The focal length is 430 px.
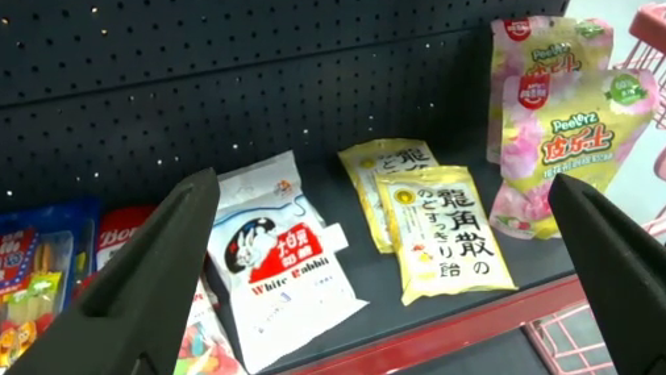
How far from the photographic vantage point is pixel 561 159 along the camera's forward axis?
471 mm

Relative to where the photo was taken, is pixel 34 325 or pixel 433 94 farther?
pixel 433 94

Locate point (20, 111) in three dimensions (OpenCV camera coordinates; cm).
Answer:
(-32.7, -7.9, 47.1)

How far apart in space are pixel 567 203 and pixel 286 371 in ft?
1.24

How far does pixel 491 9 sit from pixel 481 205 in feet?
0.83

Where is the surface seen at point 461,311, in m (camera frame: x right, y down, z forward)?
(0.142, 0.137, 0.466)

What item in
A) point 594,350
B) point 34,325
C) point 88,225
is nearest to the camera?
point 34,325

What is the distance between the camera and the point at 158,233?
0.10m

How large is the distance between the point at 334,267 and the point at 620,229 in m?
0.39

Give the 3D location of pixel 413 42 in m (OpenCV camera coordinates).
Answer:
(0.104, -0.185, 0.557)

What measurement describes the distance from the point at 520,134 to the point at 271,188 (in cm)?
29.0

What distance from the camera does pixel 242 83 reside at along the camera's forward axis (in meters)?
0.53

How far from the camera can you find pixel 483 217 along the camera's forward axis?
1.745 ft

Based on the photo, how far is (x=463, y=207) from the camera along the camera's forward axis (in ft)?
1.78

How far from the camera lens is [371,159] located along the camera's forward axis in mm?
610

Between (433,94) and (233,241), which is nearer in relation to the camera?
(233,241)

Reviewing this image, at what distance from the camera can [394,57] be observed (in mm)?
563

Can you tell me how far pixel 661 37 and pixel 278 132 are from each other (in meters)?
0.48

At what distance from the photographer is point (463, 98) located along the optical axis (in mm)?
641

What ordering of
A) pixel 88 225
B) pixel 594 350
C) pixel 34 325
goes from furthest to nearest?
pixel 594 350
pixel 88 225
pixel 34 325

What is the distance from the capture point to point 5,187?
0.52m

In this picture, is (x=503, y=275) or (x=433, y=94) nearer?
(x=503, y=275)

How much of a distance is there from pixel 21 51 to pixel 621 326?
0.53 meters
